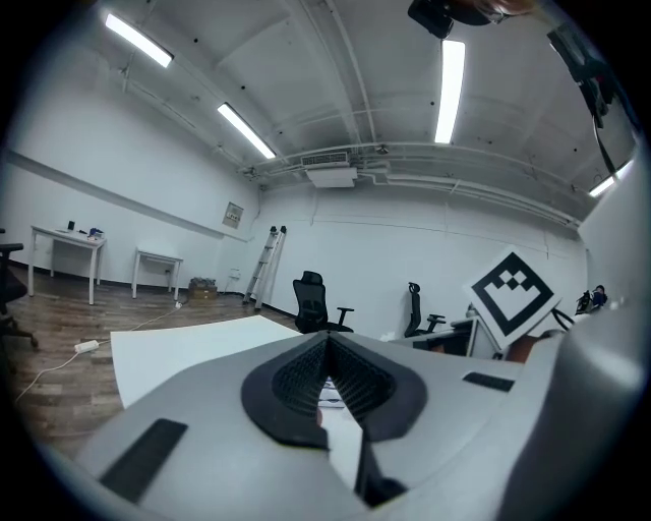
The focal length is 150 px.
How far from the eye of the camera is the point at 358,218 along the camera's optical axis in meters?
2.79

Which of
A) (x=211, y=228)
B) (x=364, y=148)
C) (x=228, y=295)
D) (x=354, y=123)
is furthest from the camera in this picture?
(x=228, y=295)

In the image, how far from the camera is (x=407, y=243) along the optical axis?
239.0 centimetres

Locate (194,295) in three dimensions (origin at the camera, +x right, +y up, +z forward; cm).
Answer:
(-253.7, -71.5, 239.8)

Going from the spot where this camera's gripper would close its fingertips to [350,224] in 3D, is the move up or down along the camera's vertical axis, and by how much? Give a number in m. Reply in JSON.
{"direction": "up", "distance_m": 0.698}

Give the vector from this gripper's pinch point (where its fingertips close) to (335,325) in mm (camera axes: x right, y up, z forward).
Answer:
(102, -770, 1701)

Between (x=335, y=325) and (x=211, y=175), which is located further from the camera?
(x=211, y=175)

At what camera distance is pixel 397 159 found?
2.12 meters

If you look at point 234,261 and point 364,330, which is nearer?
point 364,330

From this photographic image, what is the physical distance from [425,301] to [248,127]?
12.028 ft

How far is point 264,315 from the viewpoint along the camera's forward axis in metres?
2.64

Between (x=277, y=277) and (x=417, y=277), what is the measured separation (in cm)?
267.6

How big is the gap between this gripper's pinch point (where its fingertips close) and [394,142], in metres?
2.40

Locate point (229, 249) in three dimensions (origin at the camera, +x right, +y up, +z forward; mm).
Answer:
(-2301, 211, 3303)

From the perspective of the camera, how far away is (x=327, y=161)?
89.43 inches

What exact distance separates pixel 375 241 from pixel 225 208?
3240 millimetres

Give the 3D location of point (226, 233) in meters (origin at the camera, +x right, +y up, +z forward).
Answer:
(-2.277, 0.574, 3.127)

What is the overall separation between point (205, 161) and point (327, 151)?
243.0 cm

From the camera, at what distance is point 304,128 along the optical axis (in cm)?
216.2

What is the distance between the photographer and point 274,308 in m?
3.07

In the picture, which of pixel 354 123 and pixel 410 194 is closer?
pixel 354 123

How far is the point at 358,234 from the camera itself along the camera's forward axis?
272.9cm

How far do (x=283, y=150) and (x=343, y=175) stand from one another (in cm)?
139.0

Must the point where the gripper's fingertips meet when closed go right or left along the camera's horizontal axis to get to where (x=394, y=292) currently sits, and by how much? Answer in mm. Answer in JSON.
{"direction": "right", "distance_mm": 1089}

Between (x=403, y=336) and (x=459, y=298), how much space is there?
1.08m

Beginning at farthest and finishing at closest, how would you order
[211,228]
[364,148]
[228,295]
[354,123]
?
[228,295] → [211,228] → [364,148] → [354,123]

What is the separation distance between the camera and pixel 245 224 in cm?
356.3
